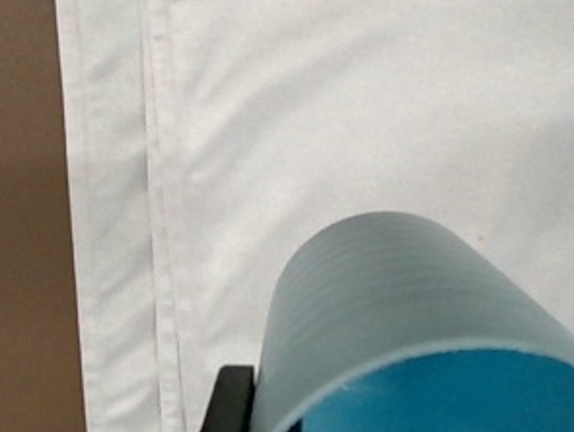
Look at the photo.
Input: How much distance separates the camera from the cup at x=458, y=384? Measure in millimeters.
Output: That's 196 millimeters.
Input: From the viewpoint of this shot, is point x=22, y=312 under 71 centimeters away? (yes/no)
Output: yes
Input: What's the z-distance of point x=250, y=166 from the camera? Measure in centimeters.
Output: 38.7 centimeters or so.
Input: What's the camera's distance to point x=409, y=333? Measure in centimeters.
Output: Roughly 11.6 centimeters.
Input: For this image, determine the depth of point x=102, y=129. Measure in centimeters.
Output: 38.3 centimeters from the camera.
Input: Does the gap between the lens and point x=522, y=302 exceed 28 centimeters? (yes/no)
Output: no
